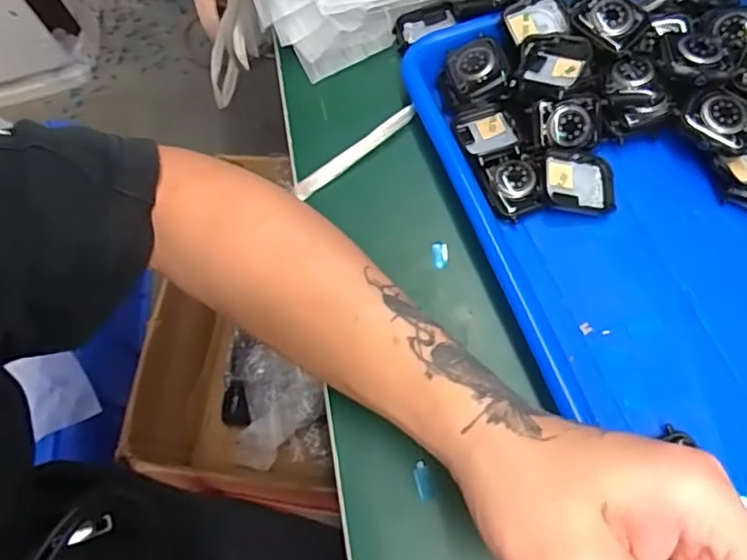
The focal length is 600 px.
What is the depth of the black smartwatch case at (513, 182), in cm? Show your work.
Opposite edges: (512, 152), (512, 220)
Real size ≈ 4.0 cm
Size in the image = 220 − 152 = 68 px
Distance from the camera = focal length × real size ÷ size in the image = 600 × 4.0 ÷ 68 = 35.3 cm
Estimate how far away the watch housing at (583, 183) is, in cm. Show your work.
Opposite edges: (544, 183), (612, 183)
Real size ≈ 4.0 cm
Size in the image = 612 − 544 = 68 px
Distance from the camera = focal length × real size ÷ size in the image = 600 × 4.0 ÷ 68 = 35.3 cm
